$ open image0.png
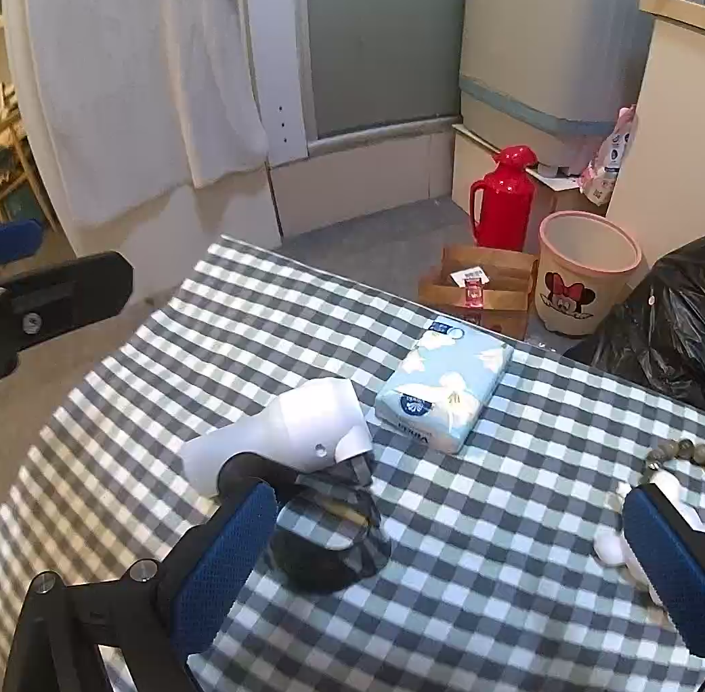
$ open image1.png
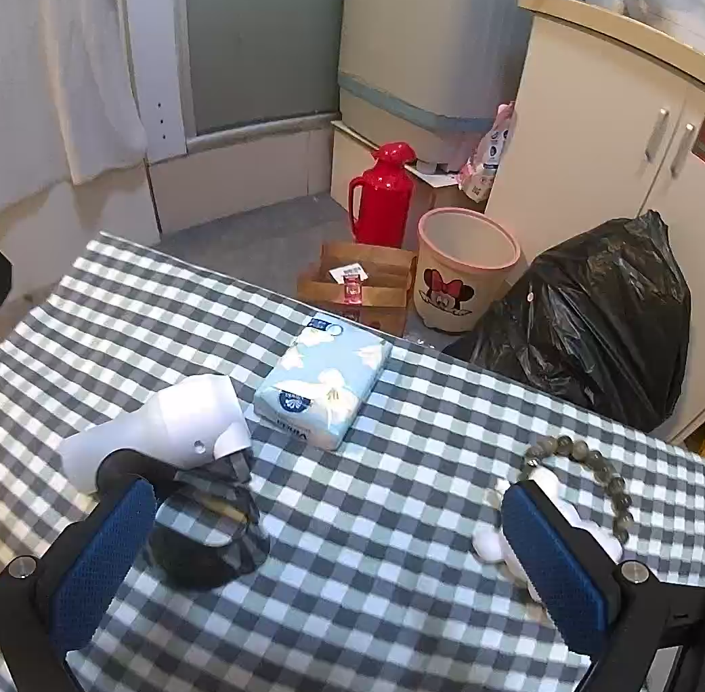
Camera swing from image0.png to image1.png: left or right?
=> right
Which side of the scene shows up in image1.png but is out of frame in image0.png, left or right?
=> right
